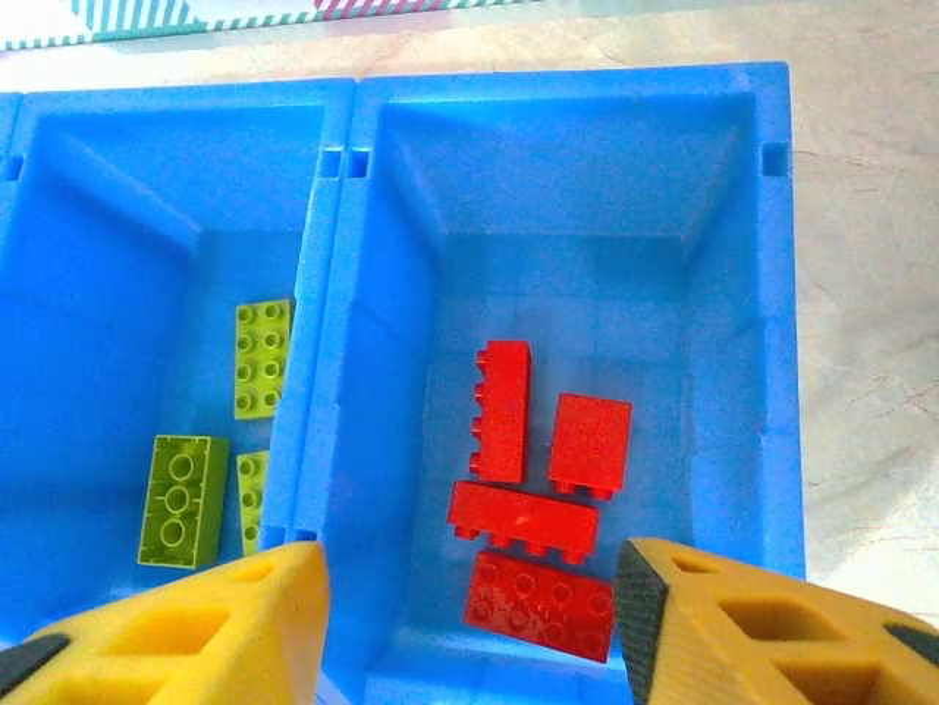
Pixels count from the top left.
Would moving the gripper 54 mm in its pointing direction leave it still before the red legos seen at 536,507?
Yes.
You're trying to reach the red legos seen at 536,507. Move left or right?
Right.
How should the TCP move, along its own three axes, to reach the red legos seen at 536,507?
29 mm right, 95 mm down, 124 mm forward.
